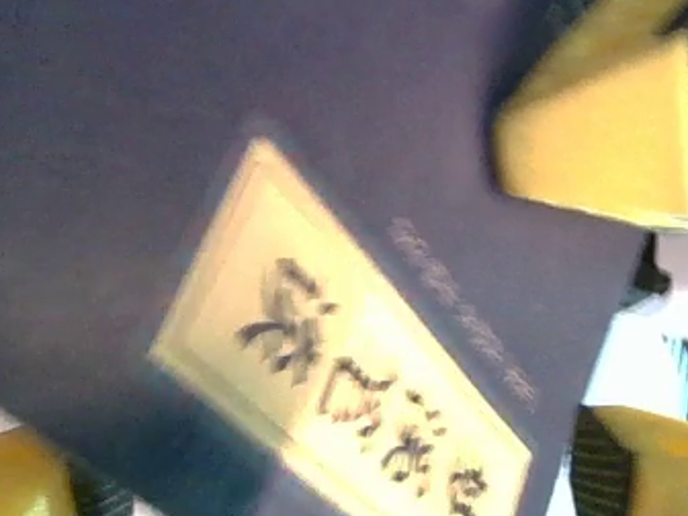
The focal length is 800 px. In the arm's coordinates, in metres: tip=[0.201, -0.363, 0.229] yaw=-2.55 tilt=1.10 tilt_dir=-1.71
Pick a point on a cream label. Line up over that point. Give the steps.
Cream label: pixel (353, 408)
Where the gripper would land: (285, 441)
Gap right in the picture ~ 0.014 m
Gap up in the picture ~ 0.003 m
Picture right, in the arm's axes = (cos(yaw), sin(yaw)) = (cos(-2.55), sin(-2.55)) = (-0.830, -0.558)
Picture up, in the arm's axes = (-sin(yaw), cos(yaw)) = (0.558, -0.830)
Move = gap right * picture right + gap up * picture up = 0.014 * (-0.830, -0.558) + 0.003 * (0.558, -0.830) = (-0.010, -0.010) m
Target = tip + move = (0.201, -0.363) + (-0.010, -0.010) = (0.191, -0.373) m
Distance to move = sqrt((-0.010)**2 + (-0.010)**2) = 0.014 m
Already lined up (within 0.02 m)? 0.014 < 0.02, so yes
